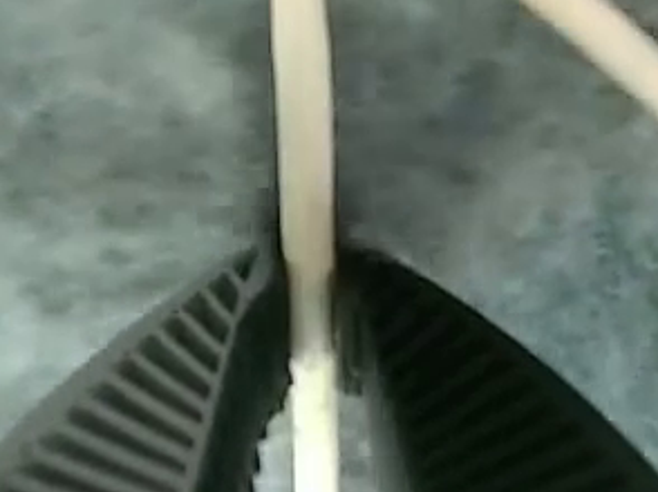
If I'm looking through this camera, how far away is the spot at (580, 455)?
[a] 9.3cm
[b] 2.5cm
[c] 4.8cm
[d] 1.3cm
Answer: a
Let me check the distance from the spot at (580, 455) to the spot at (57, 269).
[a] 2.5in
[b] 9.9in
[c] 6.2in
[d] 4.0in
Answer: a
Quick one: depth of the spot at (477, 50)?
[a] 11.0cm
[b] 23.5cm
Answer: a
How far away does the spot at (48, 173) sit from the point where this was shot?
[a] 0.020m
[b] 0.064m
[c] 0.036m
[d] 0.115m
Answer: d
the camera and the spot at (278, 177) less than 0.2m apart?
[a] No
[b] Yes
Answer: b
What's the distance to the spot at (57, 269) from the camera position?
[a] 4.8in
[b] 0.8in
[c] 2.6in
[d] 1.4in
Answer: a
